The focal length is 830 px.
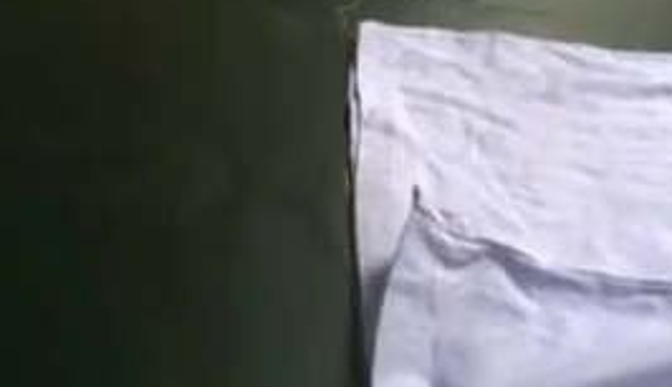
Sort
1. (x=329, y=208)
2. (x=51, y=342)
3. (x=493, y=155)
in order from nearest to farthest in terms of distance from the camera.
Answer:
(x=51, y=342) < (x=329, y=208) < (x=493, y=155)

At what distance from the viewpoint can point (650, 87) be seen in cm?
43.2

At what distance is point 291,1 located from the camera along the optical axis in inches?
19.89

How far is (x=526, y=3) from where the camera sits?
527 mm

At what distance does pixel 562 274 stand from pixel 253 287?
109 mm

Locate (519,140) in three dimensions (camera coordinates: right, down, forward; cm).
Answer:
(8.4, -2.4, 38.3)

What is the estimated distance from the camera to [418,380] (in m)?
0.26

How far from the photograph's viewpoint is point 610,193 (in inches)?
13.78

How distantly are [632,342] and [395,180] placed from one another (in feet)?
0.40

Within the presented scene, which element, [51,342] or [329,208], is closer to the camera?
[51,342]

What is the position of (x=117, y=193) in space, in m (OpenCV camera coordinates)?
(-0.085, 0.001, 0.333)

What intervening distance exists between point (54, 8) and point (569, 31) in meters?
0.29

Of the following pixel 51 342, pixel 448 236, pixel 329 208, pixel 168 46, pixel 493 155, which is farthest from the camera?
pixel 168 46

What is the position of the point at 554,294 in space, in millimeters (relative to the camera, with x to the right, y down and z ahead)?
(77, 35, 286)

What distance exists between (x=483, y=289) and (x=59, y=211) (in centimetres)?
16.2

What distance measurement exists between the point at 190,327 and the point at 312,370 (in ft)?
0.14

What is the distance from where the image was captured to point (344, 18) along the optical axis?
490 millimetres

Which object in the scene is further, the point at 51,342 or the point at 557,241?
the point at 557,241

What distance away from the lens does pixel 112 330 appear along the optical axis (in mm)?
268

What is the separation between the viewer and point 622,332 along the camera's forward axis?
10.78 inches

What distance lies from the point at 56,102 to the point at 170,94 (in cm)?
5.1

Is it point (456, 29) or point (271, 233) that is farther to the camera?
point (456, 29)

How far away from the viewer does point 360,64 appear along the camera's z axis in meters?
0.43
